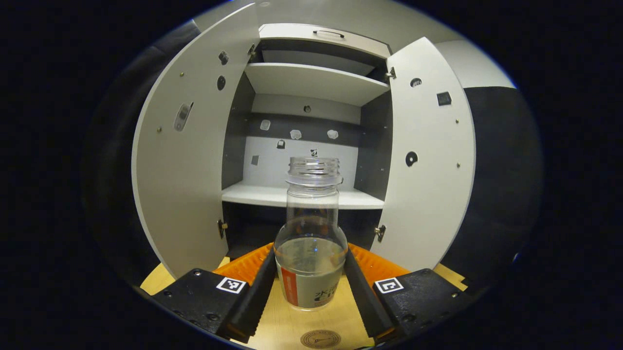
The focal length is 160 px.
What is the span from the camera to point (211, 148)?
10.74 inches

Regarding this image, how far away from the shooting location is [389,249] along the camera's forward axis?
0.337 meters

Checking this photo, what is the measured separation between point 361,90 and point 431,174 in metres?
0.414

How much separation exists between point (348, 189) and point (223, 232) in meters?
0.482

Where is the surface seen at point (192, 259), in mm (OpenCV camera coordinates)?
(-208, 165, 176)

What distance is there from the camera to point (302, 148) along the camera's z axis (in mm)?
610

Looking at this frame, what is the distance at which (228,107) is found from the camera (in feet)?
1.004

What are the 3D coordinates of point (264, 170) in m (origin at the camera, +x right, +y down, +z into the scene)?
(-0.184, -0.028, 0.597)

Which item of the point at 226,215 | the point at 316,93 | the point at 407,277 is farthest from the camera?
the point at 316,93

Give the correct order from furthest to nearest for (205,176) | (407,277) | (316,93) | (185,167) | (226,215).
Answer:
(316,93)
(226,215)
(205,176)
(185,167)
(407,277)

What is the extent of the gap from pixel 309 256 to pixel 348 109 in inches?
26.89

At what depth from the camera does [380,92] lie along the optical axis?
0.439 m

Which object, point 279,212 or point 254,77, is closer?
point 254,77

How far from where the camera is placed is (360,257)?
0.108 m

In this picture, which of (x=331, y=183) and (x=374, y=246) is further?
(x=374, y=246)

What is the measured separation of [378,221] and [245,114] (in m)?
0.610

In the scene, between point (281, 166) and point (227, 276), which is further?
point (281, 166)

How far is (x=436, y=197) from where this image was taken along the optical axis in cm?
22.9

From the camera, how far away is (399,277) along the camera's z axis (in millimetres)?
64

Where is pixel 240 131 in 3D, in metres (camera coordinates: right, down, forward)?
(-0.242, -0.179, 0.478)

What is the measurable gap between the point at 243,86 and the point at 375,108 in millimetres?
480

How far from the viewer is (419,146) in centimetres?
28.6

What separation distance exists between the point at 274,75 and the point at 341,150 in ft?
1.408
